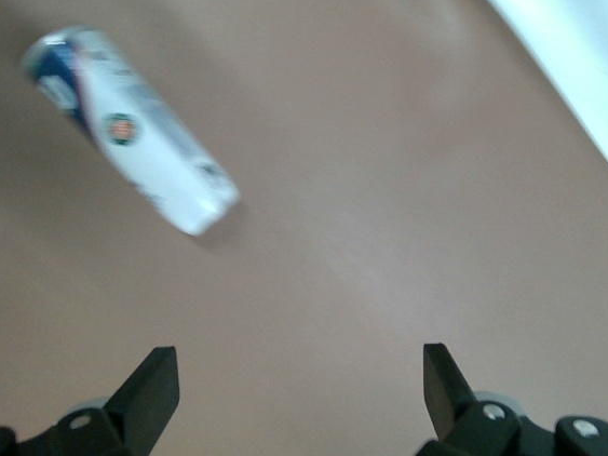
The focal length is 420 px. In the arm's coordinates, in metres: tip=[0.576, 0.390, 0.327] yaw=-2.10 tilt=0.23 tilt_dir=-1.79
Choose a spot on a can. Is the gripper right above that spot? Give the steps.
Can: pixel (132, 132)
Where the gripper would land: (254, 239)
Error right in the picture ≈ -0.116 m
Error up in the picture ≈ 0.114 m
Picture right, in the arm's axes = (cos(yaw), sin(yaw)) = (cos(-2.10), sin(-2.10)) = (-0.505, -0.863)
Picture up, in the arm's axes = (-sin(yaw), cos(yaw)) = (0.863, -0.505)
Move = error right * picture right + error up * picture up = -0.116 * (-0.505, -0.863) + 0.114 * (0.863, -0.505) = (0.157, 0.043) m
Target = tip + move = (0.576, 0.390) + (0.157, 0.043) = (0.733, 0.433) m
Distance to move = sqrt(0.157^2 + 0.043^2) = 0.163 m
Lined up (within 0.02 m)? 0.163 >= 0.02, so no
